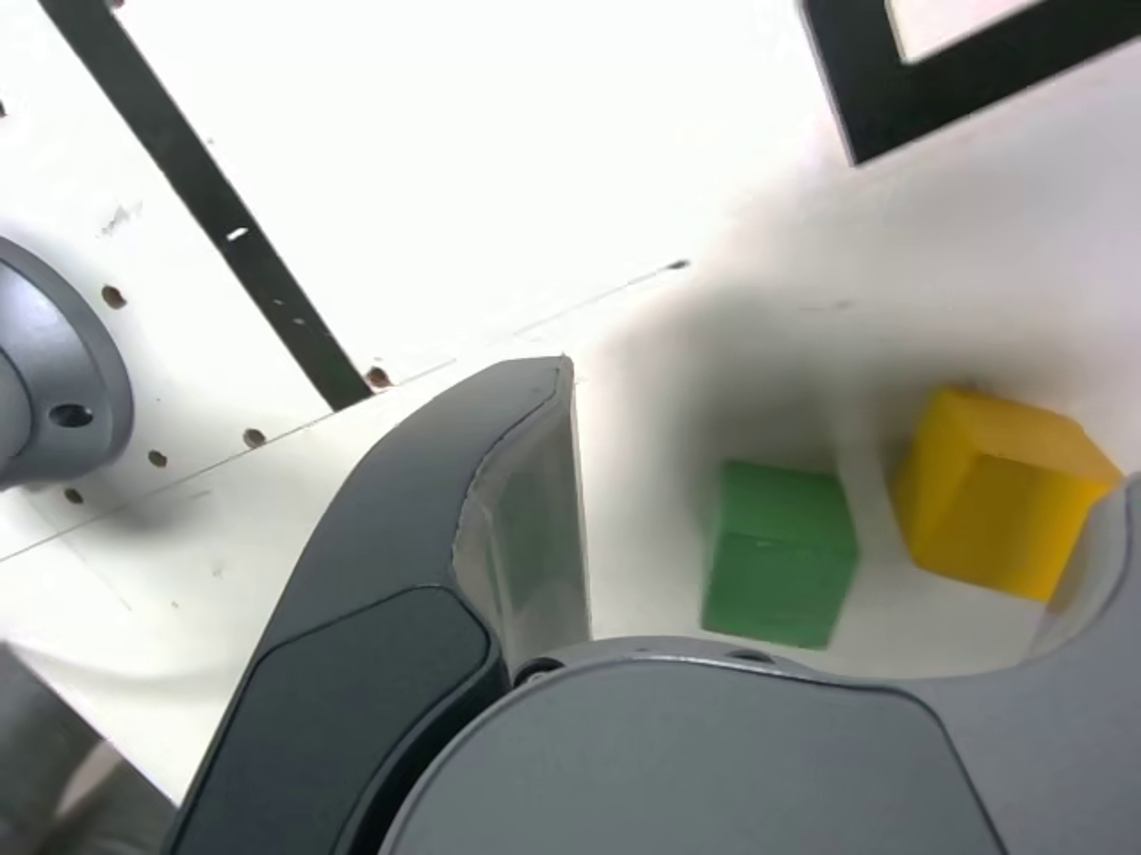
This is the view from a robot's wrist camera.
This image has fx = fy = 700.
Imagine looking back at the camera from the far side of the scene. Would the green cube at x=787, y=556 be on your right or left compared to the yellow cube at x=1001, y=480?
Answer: Right.
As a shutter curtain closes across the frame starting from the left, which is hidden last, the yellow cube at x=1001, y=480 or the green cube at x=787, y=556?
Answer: The yellow cube.
